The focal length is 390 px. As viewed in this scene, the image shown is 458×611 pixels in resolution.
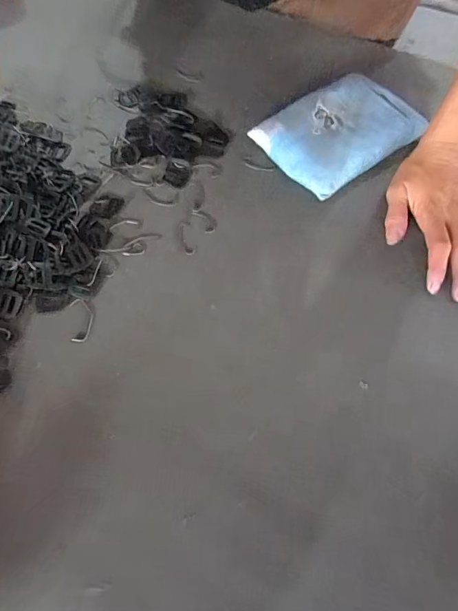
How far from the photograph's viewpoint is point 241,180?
1.364ft

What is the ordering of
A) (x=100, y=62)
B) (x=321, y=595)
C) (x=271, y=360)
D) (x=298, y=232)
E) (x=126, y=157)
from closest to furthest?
(x=321, y=595), (x=271, y=360), (x=298, y=232), (x=126, y=157), (x=100, y=62)

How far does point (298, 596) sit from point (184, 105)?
0.486m

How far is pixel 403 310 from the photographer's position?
36.2 cm

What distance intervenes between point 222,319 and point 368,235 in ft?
0.551

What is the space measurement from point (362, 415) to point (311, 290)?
0.387ft

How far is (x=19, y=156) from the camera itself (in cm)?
40.5

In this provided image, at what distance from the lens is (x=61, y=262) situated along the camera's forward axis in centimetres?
36.2

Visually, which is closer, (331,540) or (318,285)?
(331,540)

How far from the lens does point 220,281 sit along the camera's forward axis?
0.374 metres

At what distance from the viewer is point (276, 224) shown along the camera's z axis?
39.3 centimetres

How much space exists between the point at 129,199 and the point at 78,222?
5.6 cm

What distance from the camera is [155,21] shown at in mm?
533

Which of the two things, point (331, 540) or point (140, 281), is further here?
point (140, 281)

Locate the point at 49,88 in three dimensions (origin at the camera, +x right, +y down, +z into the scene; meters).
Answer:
(-0.215, -0.260, 0.473)

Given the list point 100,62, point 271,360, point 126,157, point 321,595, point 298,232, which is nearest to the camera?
point 321,595

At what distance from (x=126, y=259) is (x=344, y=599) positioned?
323 millimetres

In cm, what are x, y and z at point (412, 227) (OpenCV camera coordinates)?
(17.7, -7.5, 38.0)

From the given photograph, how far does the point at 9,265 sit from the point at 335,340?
29.9cm

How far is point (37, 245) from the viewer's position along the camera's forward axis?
0.361 metres

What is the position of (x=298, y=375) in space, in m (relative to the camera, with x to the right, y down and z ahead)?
(0.060, 0.061, 0.342)

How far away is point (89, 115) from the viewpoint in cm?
46.1

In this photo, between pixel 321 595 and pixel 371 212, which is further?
pixel 371 212
